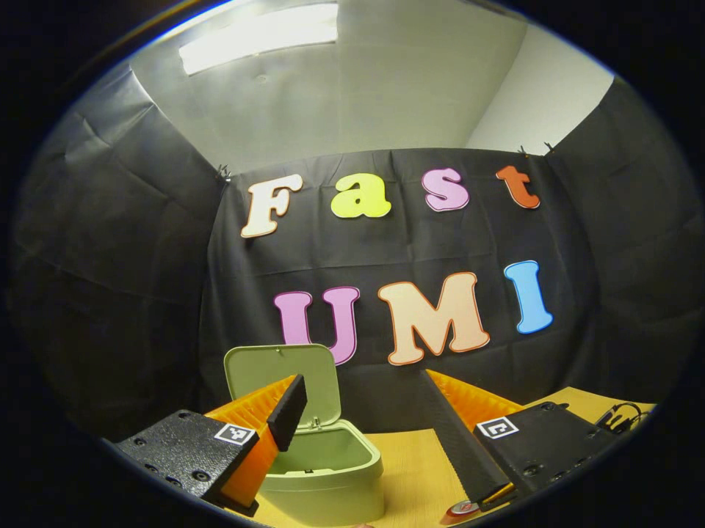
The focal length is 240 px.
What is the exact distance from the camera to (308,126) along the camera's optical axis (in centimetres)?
166.9

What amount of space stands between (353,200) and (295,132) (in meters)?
1.43

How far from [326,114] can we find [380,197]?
136.6 centimetres

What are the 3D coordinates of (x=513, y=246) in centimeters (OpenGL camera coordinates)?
(57.9, 7.6, -70.1)

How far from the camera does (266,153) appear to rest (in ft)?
6.30

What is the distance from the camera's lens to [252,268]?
80.8 cm

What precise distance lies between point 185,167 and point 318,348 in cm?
88.6

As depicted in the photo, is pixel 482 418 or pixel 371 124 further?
pixel 371 124

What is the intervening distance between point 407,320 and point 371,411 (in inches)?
14.55

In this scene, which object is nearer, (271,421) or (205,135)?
(271,421)

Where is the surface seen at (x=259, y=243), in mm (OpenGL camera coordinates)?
(-354, 88, -841)

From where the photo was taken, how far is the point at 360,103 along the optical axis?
1473 millimetres

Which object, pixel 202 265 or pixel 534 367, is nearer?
pixel 534 367

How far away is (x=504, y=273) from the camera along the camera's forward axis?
2.205 ft

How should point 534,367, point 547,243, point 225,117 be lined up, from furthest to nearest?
point 225,117
point 547,243
point 534,367

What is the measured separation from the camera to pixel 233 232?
2.846 ft

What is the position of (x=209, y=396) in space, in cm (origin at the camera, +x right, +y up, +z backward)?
(-54.2, -55.9, -62.3)

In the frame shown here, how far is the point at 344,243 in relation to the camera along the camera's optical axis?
2.655ft

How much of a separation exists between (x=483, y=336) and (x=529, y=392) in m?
0.34

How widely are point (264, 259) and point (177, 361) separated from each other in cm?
53.2

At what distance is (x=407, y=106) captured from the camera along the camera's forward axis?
1.48 meters

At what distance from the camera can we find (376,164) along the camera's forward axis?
92.6cm

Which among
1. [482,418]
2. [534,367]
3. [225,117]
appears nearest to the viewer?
[482,418]
